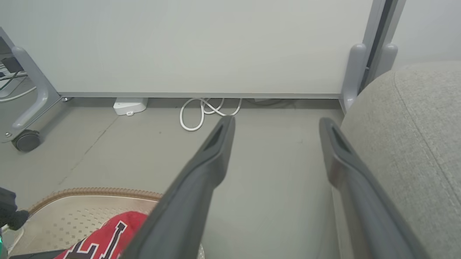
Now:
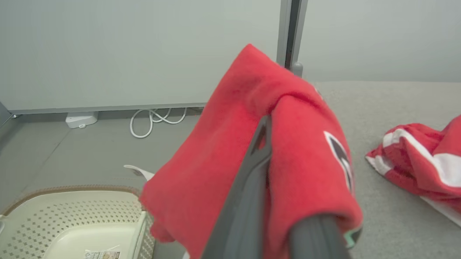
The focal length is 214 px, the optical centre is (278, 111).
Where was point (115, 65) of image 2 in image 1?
[167, 43]
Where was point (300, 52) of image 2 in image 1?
[395, 29]
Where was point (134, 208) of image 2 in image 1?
hidden
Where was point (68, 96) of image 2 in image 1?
[116, 79]
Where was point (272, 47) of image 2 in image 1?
[359, 22]
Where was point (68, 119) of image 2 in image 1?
[116, 105]
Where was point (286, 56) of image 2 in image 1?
[374, 35]
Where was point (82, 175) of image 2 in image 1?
[125, 169]
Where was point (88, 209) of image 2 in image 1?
hidden
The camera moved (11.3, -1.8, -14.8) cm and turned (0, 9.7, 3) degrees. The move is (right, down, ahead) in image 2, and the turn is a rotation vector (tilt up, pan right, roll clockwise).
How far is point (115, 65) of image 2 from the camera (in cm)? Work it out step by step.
In image 1: (167, 43)
Lens distortion: small
Without the rotation = (167, 43) rotated by (0, -9.7, -3) degrees = (112, 43)
Parallax in y = 43 - 65 = -22 px
Pixels from centre = 43 - 111 = -68 px
Depth = (focal length · move down - pixels from centre · move ahead) / parallax = (214 · (-1.8) - (-68) · (-14.8)) / (-22) = (-385.2 - 1006.4) / (-22) = -1391.6 / (-22) = 63.3 cm
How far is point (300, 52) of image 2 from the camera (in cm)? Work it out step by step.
In image 1: (395, 29)
Lens distortion: small
Without the rotation = (395, 29) rotated by (0, -9.7, -3) degrees = (348, 30)
Parallax in x = 348 - 300 = 48 px
Pixels from centre = 348 - 278 = 70 px
Depth = (focal length · move right - pixels from centre · move ahead) / parallax = (214 · 11.3 - 70 · (-14.8)) / 48 = (2418.2 - (-1036)) / 48 = 3454.2 / 48 = 72.0 cm
